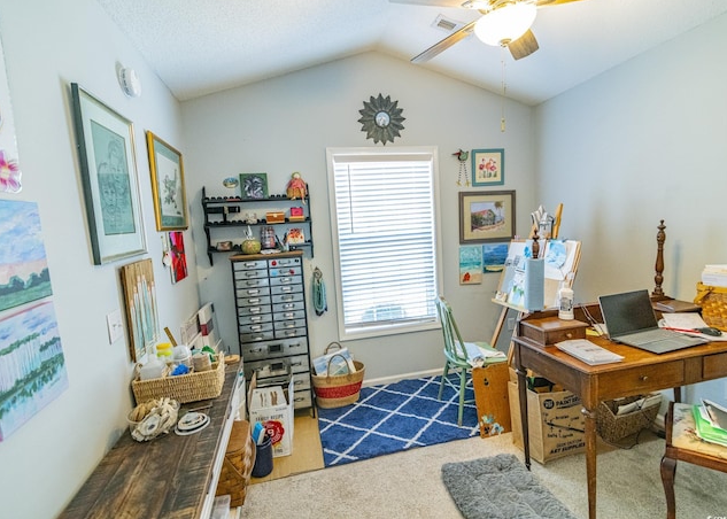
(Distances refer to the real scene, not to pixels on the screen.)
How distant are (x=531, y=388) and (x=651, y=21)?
2215mm

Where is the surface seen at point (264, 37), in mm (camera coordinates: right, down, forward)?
(-597, -1343, 2067)

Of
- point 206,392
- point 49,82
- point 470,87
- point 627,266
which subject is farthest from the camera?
point 470,87

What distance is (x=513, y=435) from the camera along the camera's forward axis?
225 centimetres

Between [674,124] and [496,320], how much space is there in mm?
2031

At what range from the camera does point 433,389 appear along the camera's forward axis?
3.02 metres

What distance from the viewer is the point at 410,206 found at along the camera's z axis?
10.3 feet

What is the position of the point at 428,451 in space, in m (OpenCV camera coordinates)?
(0.42, 1.24, 2.22)

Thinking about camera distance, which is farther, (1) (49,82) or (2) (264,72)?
(2) (264,72)

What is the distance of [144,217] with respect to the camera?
5.70 feet

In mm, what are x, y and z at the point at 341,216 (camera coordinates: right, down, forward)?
(-192, -380, 3021)

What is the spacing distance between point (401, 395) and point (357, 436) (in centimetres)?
66

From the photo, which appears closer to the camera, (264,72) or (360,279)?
(264,72)

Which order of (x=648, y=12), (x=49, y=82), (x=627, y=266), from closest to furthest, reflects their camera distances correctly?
(x=49, y=82)
(x=648, y=12)
(x=627, y=266)

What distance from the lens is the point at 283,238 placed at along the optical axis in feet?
9.48

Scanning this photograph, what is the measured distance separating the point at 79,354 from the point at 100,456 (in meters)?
0.38

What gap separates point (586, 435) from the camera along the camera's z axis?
155 centimetres

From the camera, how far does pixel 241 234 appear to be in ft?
9.32

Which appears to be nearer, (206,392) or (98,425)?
(98,425)

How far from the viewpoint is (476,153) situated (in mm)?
3174

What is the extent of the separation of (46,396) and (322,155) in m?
2.39

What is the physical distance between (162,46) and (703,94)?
2.99m

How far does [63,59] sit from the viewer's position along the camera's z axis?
115cm
